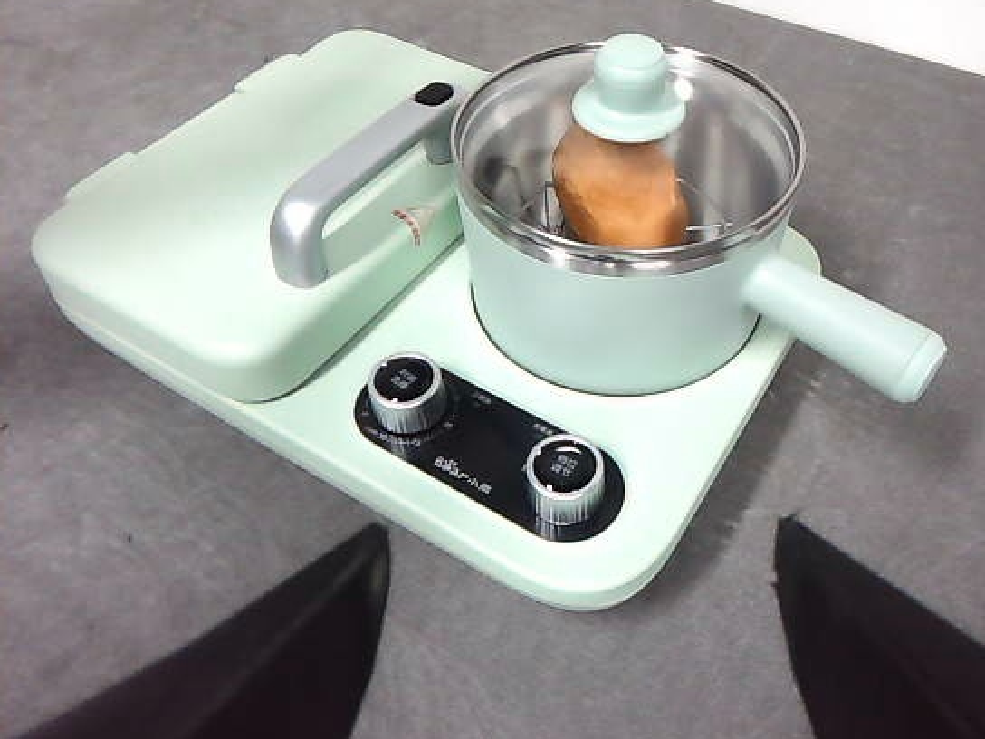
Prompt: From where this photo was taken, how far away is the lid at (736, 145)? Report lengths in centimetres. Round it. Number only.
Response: 40

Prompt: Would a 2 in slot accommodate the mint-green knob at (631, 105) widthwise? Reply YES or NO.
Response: YES.

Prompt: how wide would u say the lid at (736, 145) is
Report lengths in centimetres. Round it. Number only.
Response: 10

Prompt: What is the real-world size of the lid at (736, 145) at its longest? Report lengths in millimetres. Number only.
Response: 154

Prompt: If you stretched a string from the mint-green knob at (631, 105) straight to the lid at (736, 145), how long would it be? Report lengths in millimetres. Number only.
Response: 87

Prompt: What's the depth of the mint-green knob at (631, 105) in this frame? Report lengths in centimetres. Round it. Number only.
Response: 33

